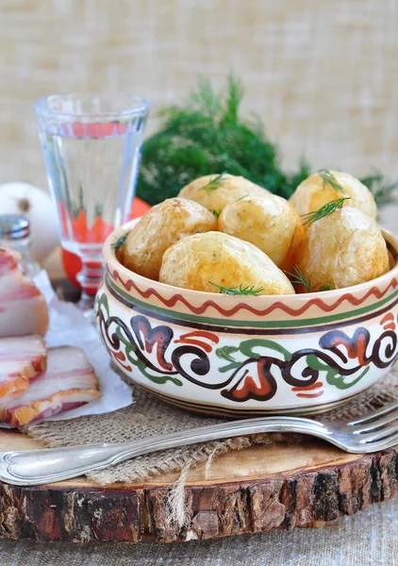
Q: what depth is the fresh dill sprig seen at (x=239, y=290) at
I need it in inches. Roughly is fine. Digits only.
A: 20
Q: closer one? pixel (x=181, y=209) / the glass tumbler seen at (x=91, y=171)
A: pixel (x=181, y=209)
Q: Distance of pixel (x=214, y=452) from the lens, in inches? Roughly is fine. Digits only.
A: 21
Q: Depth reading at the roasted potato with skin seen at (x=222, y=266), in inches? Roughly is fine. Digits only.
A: 20
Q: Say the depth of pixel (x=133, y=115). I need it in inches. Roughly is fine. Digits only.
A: 27
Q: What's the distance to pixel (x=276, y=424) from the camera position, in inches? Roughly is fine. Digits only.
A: 21
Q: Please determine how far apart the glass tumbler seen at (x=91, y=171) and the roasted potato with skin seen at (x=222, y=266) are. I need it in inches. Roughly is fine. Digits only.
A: 8
